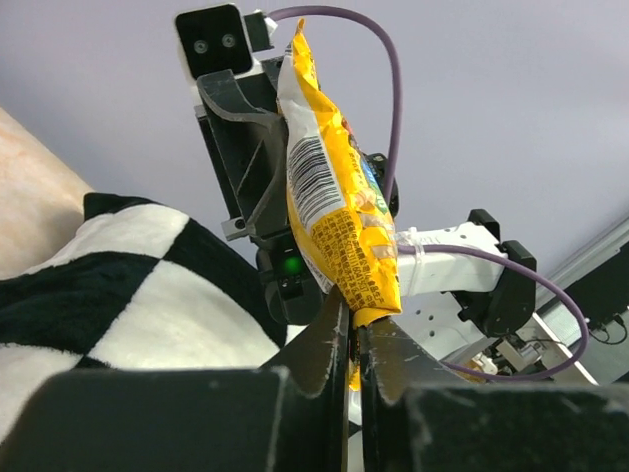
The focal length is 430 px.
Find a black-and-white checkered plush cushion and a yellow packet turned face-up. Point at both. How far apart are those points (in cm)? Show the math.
Black-and-white checkered plush cushion: pixel (144, 297), depth ≈ 35.1 cm
Yellow packet turned face-up: pixel (341, 220), depth ≈ 13.6 cm
Offset across the image ≈ 17.7 cm
Depth offset = 35.1 - 13.6 = 21.5 cm
Distance = sqrt(offset across the image^2 + depth offset^2) = sqrt(17.7^2 + 21.5^2) = 27.8 cm
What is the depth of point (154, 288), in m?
0.367
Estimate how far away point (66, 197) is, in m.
0.638
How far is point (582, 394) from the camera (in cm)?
3.3
